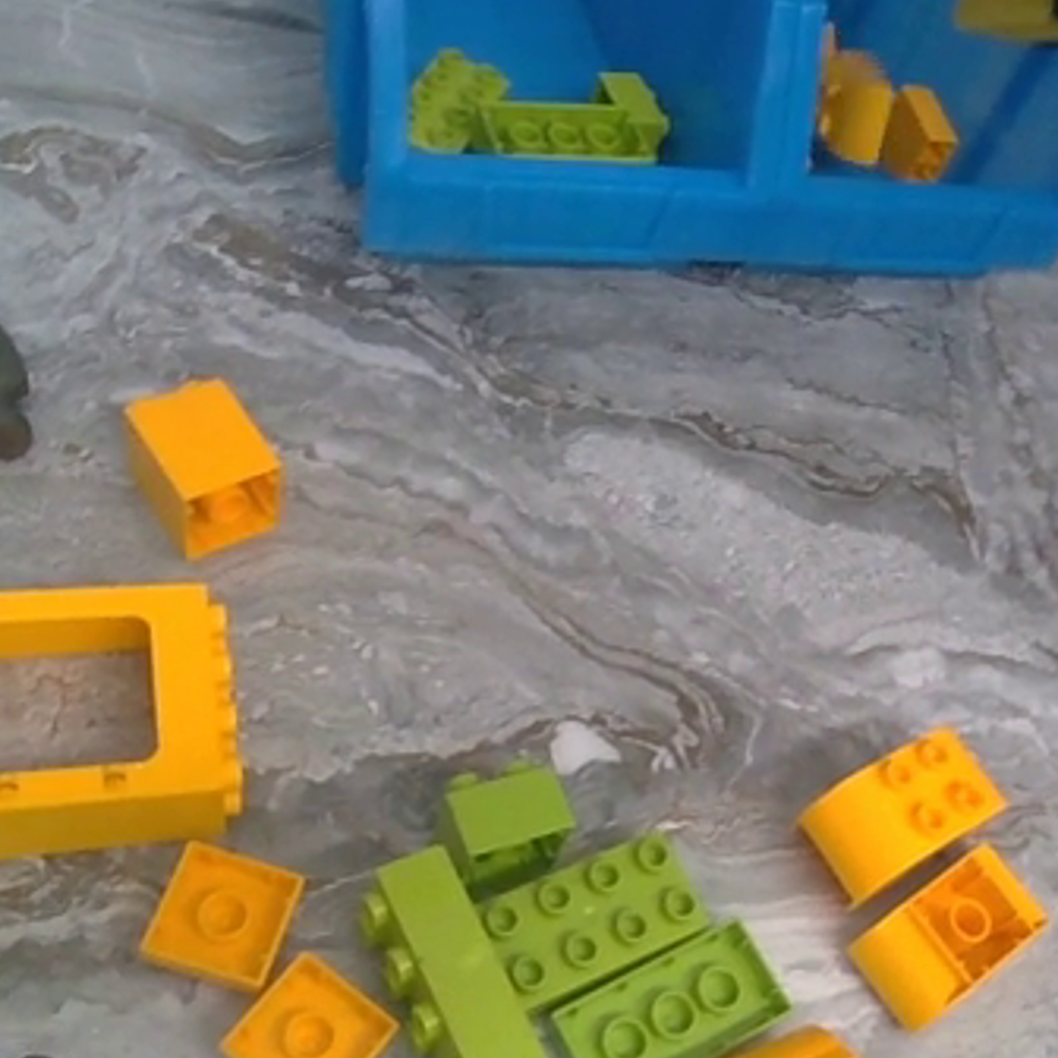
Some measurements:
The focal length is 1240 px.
From what you can see on screen, is the bright blue rectangular plastic tray at pixel (713,7) up or down from the small orange brick at pixel (221,914)? up
camera-relative depth of the small orange brick at pixel (221,914) versus the bright blue rectangular plastic tray at pixel (713,7): farther or closer? closer
I'm trying to figure out the layout here. Is the bright blue rectangular plastic tray at pixel (713,7) on the left or the right of the small orange brick at pixel (221,914) in the photo? right
